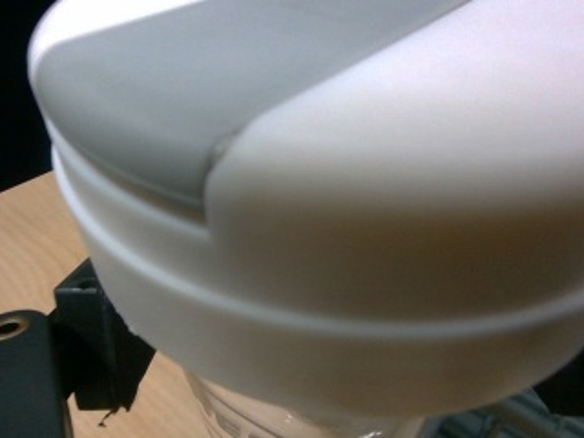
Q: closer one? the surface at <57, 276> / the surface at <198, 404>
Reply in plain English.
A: The surface at <198, 404>, I think.
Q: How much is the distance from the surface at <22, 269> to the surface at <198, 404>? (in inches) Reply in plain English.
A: Somewhere around 8.8 inches.
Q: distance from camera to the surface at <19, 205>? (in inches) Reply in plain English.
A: Somewhere near 16.6 inches.
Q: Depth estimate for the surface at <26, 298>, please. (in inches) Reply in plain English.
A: Roughly 12.8 inches from the viewpoint.
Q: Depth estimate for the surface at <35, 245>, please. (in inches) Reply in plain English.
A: Estimated at 14.6 inches.
